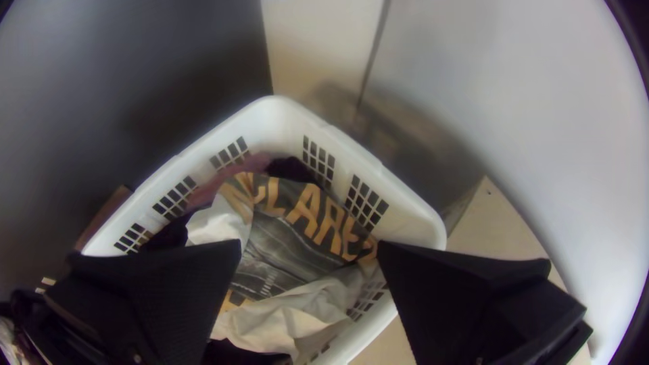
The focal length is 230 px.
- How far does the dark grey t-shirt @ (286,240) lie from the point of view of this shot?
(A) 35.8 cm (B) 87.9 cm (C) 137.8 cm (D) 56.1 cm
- (A)
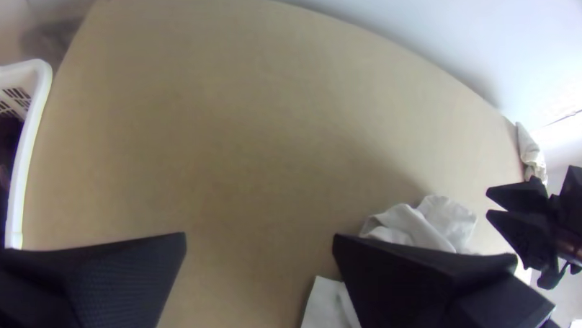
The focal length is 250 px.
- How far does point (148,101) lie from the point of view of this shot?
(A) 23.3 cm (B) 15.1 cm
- (A)
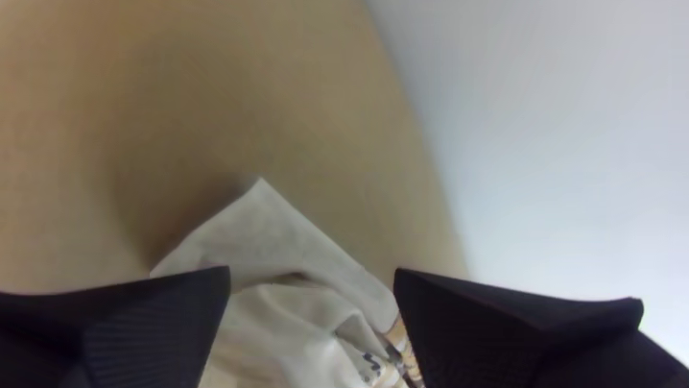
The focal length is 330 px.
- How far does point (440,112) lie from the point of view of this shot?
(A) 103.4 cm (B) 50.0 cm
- (B)
